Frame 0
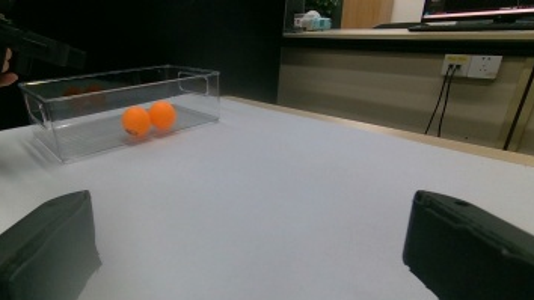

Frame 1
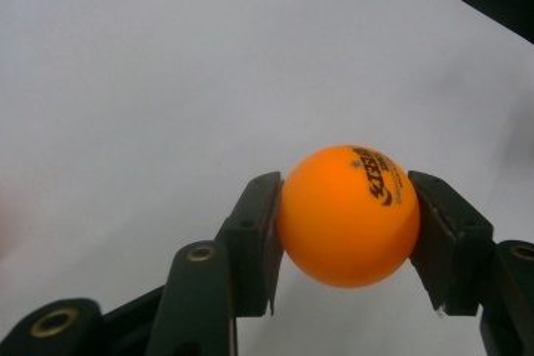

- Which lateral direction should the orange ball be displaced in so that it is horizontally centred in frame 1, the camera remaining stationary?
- Left
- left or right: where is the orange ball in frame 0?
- Left
